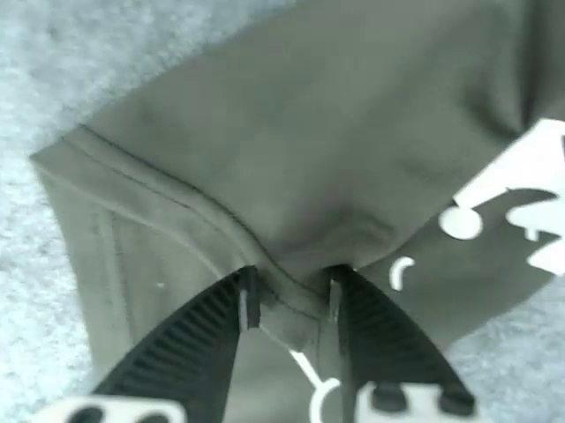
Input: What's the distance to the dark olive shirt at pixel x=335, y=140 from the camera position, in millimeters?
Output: 122 mm
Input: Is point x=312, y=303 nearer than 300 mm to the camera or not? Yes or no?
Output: yes
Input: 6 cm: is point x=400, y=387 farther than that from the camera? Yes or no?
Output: yes
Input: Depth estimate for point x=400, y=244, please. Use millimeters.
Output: 136 mm
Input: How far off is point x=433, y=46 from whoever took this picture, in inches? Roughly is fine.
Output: 4 in
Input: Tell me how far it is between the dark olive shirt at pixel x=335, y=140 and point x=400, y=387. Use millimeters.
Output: 71 mm
